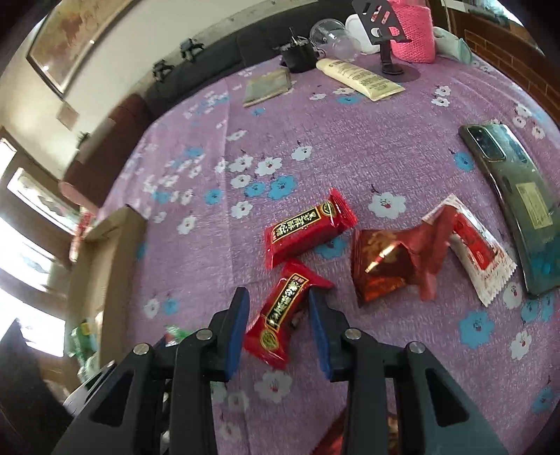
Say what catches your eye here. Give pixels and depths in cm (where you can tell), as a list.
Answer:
- black cup [298, 56]: 27.5 cm
- red snack bar [280, 322]: 11.8 cm
- phone stand [392, 67]
- dark red foil packet [382, 270]: 10.2 cm
- cream tube [361, 79]: 19.8 cm

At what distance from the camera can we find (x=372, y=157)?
0.160 m

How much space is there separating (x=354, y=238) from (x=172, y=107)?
1.590 metres

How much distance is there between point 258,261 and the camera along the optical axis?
162 millimetres

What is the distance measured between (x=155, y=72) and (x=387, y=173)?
1.742 metres

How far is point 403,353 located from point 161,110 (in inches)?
67.85

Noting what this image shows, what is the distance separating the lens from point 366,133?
0.174 meters

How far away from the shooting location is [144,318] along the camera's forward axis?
186 millimetres

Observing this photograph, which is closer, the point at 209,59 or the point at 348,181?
the point at 348,181

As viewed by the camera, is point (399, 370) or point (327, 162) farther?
point (327, 162)

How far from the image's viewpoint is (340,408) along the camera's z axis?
93 millimetres

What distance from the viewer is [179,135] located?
1.203ft

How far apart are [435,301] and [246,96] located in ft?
1.265

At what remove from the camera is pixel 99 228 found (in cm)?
27.3

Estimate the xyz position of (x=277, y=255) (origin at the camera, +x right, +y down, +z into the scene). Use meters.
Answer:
(-0.001, 0.013, 0.145)

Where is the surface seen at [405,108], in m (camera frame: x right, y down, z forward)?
(0.134, -0.136, 0.169)

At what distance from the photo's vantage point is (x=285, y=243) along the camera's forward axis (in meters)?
0.142

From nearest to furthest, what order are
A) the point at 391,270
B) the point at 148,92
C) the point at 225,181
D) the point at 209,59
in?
the point at 391,270, the point at 225,181, the point at 209,59, the point at 148,92
